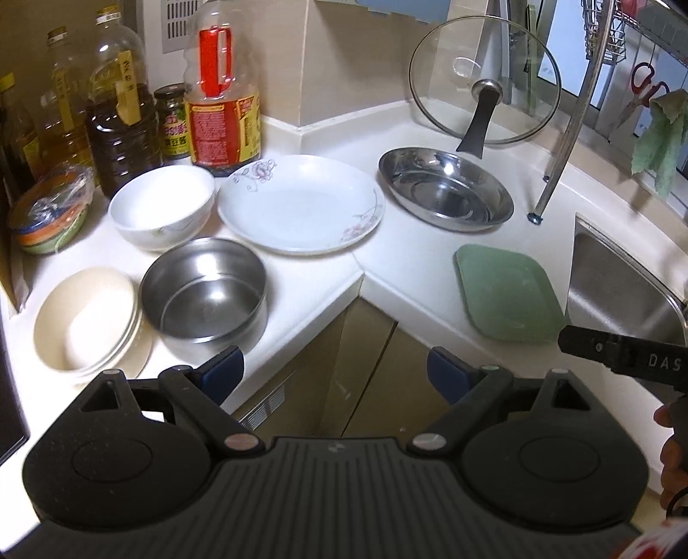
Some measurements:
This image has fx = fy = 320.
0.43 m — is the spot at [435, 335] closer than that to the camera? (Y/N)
Y.

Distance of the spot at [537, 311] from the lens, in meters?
Approx. 0.328 m.

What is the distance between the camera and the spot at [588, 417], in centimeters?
Approx. 5.4 cm.

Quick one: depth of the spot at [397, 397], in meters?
Approx. 0.486 m.

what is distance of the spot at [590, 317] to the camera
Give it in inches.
Approx. 23.4 in.

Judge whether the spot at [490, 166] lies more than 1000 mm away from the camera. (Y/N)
N.

